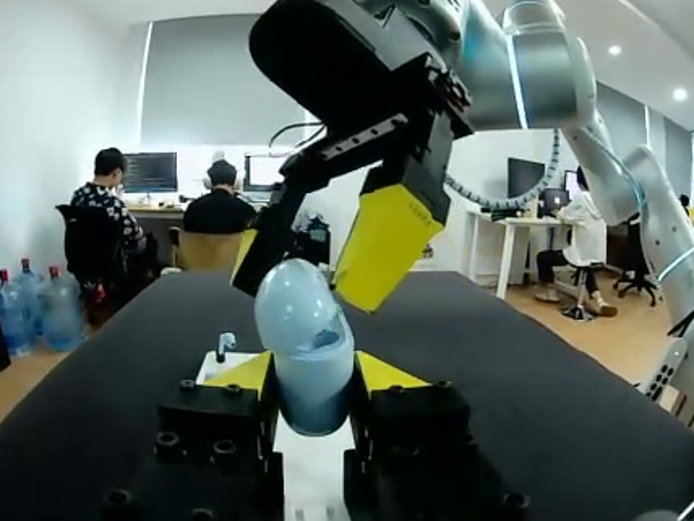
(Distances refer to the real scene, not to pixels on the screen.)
Q: distance from the spot at pixel <589, 377> to the spot at pixel <107, 30>? Use a full sentence.
A: The direct distance between the spot at pixel <589, 377> and the spot at pixel <107, 30> works out to 3.58 m.
Q: What is the true 3D distance from the case seen at <304, 346> to the spot at pixel <511, 161>? Use a full sentence.
A: A straight line from the case seen at <304, 346> to the spot at pixel <511, 161> would be 2.98 m long.
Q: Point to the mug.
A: I don't see any mug in this image.
